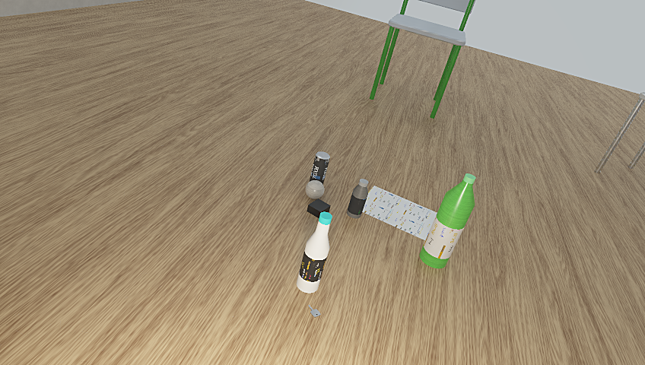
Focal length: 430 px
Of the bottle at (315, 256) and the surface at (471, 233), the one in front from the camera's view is the bottle at (315, 256).
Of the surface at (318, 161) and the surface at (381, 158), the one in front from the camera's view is the surface at (318, 161).
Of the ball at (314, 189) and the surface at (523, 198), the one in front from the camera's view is the ball at (314, 189).
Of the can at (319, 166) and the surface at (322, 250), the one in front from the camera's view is the surface at (322, 250).
